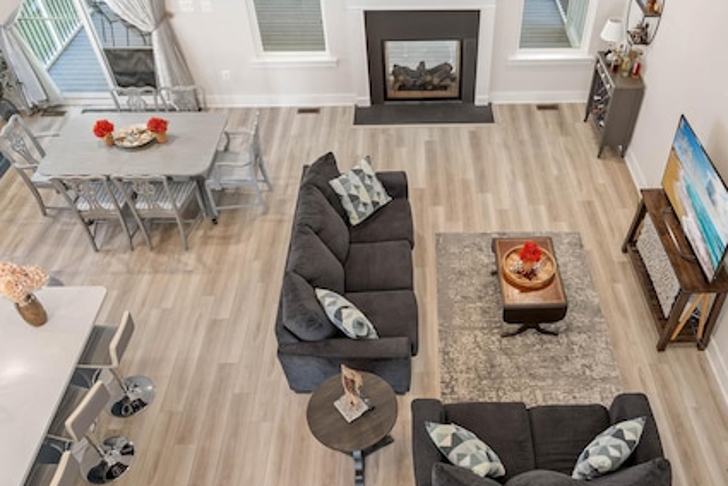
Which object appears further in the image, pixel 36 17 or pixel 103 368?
pixel 36 17

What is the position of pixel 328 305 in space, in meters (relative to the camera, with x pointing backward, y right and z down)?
(-4.26, -0.24, 0.45)

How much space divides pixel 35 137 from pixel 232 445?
395 centimetres

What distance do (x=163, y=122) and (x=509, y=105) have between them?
4.26 m

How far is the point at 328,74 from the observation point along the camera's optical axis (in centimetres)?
777

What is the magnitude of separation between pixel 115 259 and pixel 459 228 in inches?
135

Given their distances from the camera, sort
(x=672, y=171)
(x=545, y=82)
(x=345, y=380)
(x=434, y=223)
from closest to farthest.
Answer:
(x=345, y=380), (x=672, y=171), (x=434, y=223), (x=545, y=82)

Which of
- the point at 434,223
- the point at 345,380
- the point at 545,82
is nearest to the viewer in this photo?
the point at 345,380

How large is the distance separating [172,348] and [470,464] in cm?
295

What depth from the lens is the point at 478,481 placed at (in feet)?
10.3

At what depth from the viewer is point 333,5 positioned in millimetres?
7146

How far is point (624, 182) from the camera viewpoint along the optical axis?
6467 mm

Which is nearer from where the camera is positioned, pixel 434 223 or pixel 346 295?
pixel 346 295

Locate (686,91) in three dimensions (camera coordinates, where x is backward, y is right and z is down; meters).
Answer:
(-5.18, 2.93, -1.38)

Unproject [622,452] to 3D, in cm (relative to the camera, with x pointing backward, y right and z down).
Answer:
(-328, 152, 123)

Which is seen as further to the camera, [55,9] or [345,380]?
[55,9]

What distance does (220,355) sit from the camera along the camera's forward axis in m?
5.16

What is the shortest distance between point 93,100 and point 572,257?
21.2 feet

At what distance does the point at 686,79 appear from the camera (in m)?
5.18

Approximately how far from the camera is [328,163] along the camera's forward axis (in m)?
5.60

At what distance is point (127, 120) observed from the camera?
6471mm

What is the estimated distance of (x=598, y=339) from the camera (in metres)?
4.91

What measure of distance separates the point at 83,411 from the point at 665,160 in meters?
5.39
